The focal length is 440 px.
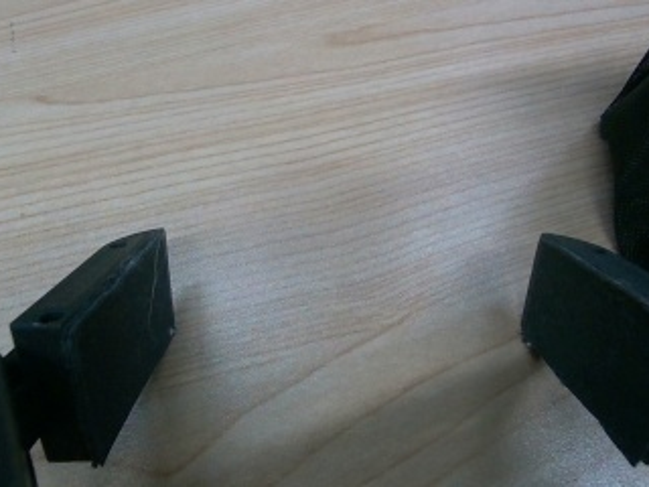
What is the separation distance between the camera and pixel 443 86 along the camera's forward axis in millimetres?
137

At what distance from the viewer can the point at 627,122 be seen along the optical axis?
117 millimetres

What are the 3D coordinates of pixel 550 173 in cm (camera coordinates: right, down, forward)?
(6.3, -1.9, 12.4)

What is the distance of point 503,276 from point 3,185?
13.5 centimetres

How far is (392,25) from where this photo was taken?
0.148 m

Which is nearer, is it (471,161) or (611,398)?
(611,398)

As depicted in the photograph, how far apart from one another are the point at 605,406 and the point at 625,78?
0.383ft

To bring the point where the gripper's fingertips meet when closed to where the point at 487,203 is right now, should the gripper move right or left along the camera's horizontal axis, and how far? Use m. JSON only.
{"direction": "right", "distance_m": 0.038}

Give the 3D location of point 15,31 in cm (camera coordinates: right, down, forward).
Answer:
(-10.3, -7.1, 14.2)

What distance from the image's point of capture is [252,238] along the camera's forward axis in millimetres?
113

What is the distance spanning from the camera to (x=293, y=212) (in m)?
0.116

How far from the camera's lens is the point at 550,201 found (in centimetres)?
12.0

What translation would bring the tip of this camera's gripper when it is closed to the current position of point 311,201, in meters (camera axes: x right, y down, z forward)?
(-0.009, -0.019, 0.004)

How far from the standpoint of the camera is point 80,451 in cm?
6.2

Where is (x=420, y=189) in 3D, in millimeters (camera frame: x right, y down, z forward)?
(26, -15, 121)

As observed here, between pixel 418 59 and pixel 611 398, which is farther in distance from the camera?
pixel 418 59

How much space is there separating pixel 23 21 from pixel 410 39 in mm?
131

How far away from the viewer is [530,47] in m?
0.146

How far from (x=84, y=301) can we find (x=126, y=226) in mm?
56

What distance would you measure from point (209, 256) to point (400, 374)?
0.054 meters

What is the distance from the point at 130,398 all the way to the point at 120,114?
3.56 inches

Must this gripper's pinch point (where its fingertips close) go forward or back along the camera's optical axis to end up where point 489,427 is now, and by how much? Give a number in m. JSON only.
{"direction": "back", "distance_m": 0.018}

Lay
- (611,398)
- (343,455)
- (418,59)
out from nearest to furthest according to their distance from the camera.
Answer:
(611,398)
(343,455)
(418,59)

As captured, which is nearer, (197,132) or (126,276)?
(126,276)

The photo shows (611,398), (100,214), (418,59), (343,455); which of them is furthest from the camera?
(418,59)

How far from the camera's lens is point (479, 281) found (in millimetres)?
110

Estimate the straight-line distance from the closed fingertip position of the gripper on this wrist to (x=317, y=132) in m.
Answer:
0.042
